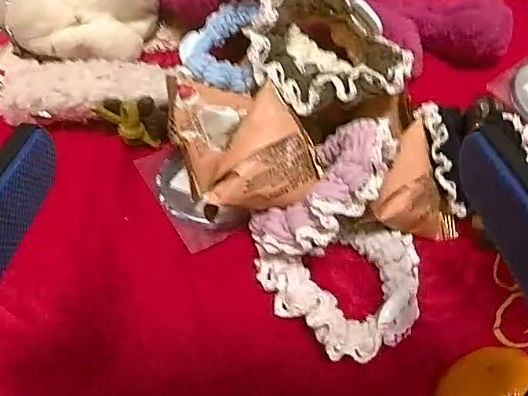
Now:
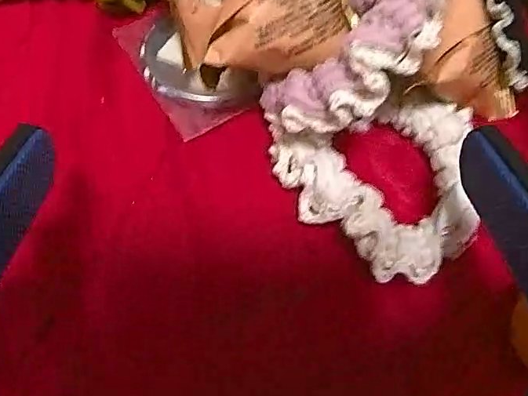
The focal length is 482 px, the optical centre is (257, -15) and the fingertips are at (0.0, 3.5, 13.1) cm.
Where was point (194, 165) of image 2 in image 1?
[197, 271]
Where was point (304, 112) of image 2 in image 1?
[278, 240]
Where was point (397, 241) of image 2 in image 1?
[346, 331]
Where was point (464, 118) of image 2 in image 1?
[407, 242]
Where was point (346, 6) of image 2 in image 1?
[314, 161]
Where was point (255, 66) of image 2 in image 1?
[244, 204]
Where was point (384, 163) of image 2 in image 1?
[341, 274]
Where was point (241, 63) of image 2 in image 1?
[233, 203]
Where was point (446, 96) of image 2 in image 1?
[392, 226]
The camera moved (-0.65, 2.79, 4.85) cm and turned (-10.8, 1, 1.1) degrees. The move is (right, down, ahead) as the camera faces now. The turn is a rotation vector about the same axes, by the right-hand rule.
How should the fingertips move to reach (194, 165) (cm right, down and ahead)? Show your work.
Match in image 1: (197, 271)
Lens distortion: too large to triangulate
Estimated depth: about 14.6 cm
Right of the camera: about -2.0 cm
Down from the camera: about 5.8 cm
From the fingertips = (right, down, depth) - fingertips = (-2.0, 5.8, 14.6) - (0.0, 3.5, 13.1) = (-2.0, 2.3, 1.5) cm
Between the fingers? no
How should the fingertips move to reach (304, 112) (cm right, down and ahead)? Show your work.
Match in image 1: (278, 240)
Lens distortion: significant, but it mostly cancels in the depth
Without the rotation = (278, 240) rotated by (10.8, -1, -1.1) degrees = (272, 133)
Disparity in x = 272 - 304 = -32 px
Pixels from centre = 272 - 257 = 15 px
Depth = (focal length * move right - pixels from centre * move ahead) / disparity = (482 * (-0.65) - 15 * 4.85) / (-32) = (-313.3 - 72.75) / (-32) = -386.05 / (-32) = 12.1 cm
Right of the camera = (x - centre x) * depth / focal length = (304 - 257) * 12.1 / 482 = 1.2 cm
Down from the camera = (y - centre y) * depth / focal length = (112 - (-15)) * 12.1 / 482 = 3.2 cm
From the fingertips = (right, down, depth) - fingertips = (1.2, 3.2, 12.1) - (0.0, 3.5, 13.1) = (1.2, -0.3, -1.0) cm
Between the fingers? yes
